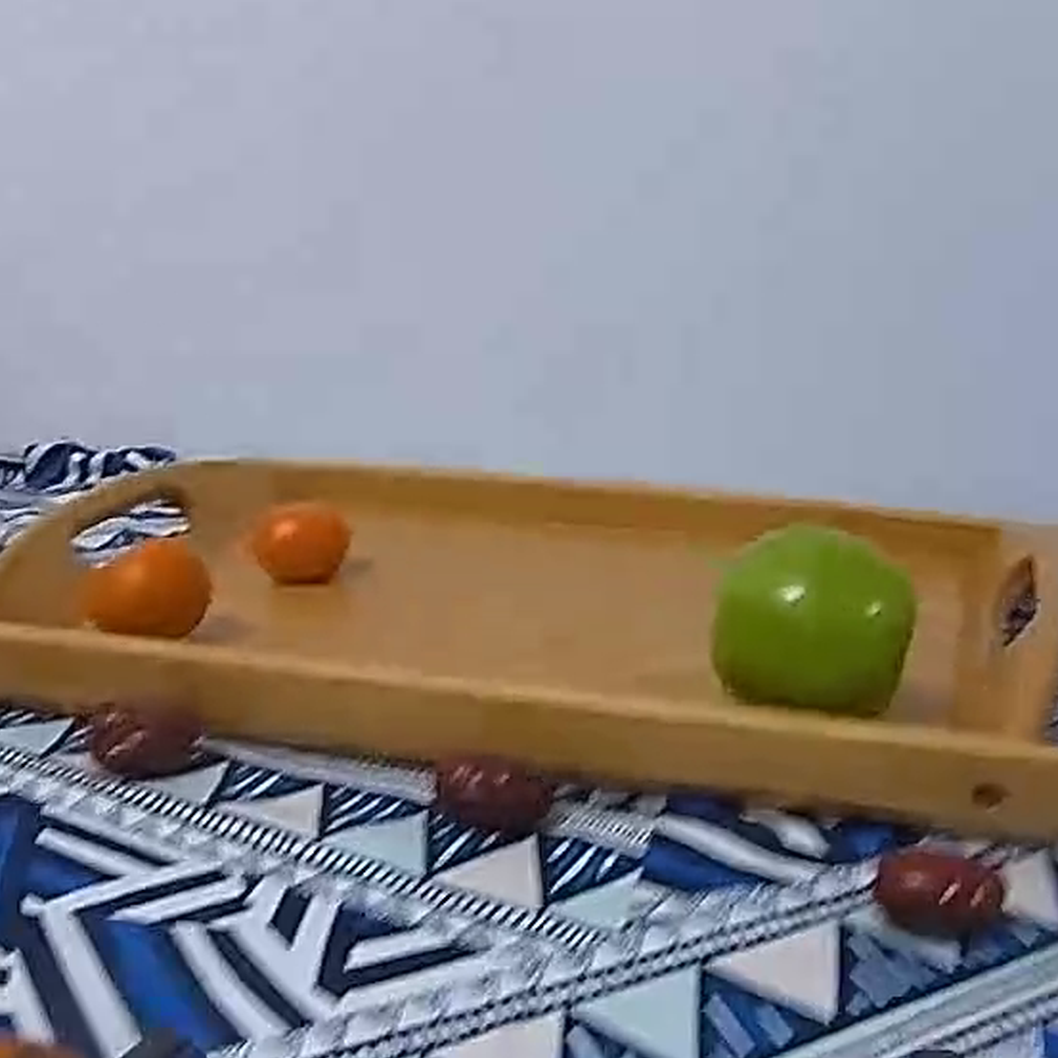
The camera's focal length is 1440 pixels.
If the wrist camera rolled 180 degrees about its lens axis, on which side of the green apple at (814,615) would the small orange at (154,590) appear, right or left? right
Hit the green apple from its right side, as seen in the image: would it move toward the picture's middle? yes
To drag the small orange at (154,590) toward the centre of the photo, which way should it be pulled, right or left? right
